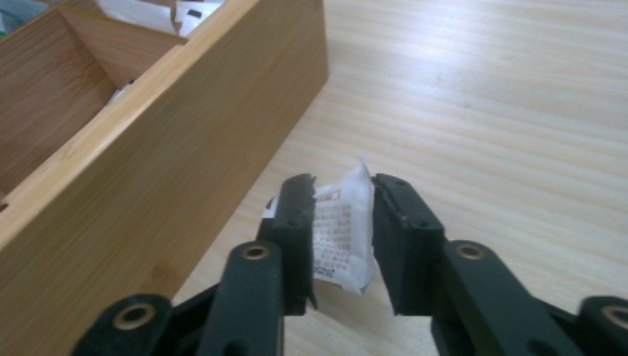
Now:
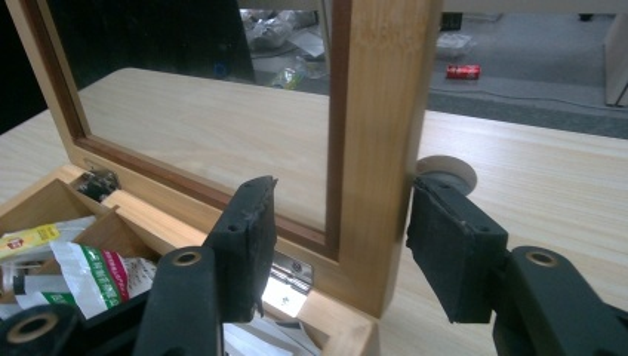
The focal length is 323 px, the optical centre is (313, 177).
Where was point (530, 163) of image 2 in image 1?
out of view
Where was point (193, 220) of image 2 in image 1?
out of view
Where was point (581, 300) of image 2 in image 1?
on the gripper
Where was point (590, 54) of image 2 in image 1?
out of view
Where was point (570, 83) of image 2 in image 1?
out of view
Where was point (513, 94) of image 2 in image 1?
out of view
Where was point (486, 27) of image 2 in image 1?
out of view
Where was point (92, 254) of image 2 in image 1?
out of view
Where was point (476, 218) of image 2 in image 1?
on the gripper
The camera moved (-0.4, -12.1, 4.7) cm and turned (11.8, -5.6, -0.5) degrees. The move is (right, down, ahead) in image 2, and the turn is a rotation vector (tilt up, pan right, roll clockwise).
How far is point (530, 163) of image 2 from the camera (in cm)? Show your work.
Same point in image 1: out of view, so can't triangulate
Depth by eye ≈ 24.5 cm
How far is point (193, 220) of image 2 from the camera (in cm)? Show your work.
Same point in image 1: out of view, so can't triangulate
Depth by eye ≈ 15.3 cm
